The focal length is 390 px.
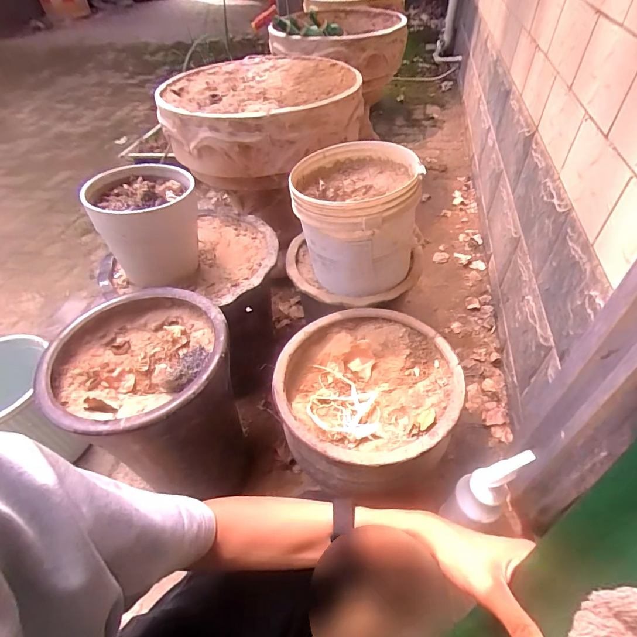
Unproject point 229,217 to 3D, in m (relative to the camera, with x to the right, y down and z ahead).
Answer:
(-0.229, -0.260, 1.005)

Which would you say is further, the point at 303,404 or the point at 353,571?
the point at 303,404

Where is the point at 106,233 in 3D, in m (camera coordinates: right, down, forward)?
(-0.410, -0.164, 0.753)

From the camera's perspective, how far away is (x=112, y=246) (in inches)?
30.62

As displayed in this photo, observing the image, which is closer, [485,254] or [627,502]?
[627,502]

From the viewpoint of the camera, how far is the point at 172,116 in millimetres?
925

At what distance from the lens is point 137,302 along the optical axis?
0.713m

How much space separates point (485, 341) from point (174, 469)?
90.5cm

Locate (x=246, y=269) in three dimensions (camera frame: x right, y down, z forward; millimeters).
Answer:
(-160, -109, 869)

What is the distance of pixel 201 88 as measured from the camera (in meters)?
1.122

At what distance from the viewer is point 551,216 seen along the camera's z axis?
86.3 cm

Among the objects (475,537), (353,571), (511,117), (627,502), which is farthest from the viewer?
(511,117)

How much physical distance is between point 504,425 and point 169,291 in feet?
2.734

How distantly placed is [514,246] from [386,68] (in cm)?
86.6

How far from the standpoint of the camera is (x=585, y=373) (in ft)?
1.924

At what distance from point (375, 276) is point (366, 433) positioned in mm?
322

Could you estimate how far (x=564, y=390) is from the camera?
63.7 centimetres

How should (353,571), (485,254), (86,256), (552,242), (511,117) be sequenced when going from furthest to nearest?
(86,256) > (485,254) > (511,117) > (552,242) > (353,571)

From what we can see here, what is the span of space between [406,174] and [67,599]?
800 millimetres

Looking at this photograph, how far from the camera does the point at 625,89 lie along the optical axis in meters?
0.616

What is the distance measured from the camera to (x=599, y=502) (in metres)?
0.294

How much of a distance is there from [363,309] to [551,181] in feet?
1.740
